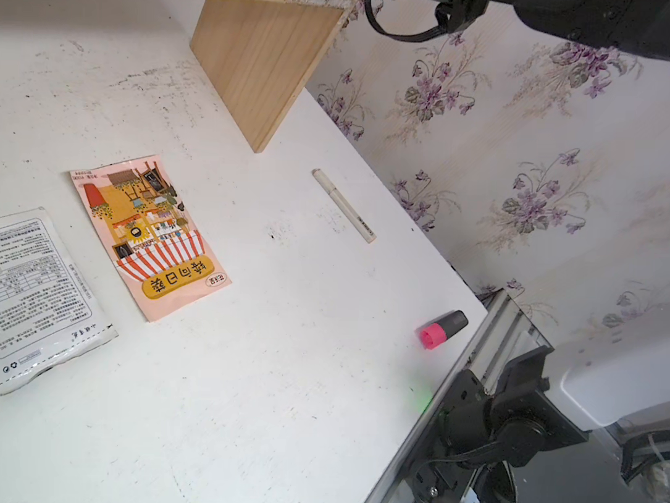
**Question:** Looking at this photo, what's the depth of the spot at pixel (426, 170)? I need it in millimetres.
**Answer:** about 808 millimetres

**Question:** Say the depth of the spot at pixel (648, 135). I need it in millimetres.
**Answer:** about 672 millimetres

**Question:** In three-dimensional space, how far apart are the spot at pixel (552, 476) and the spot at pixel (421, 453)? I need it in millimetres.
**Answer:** about 234 millimetres

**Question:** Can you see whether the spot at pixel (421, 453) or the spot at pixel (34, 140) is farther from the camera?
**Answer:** the spot at pixel (421, 453)

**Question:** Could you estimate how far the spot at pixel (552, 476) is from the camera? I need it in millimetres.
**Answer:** about 621 millimetres

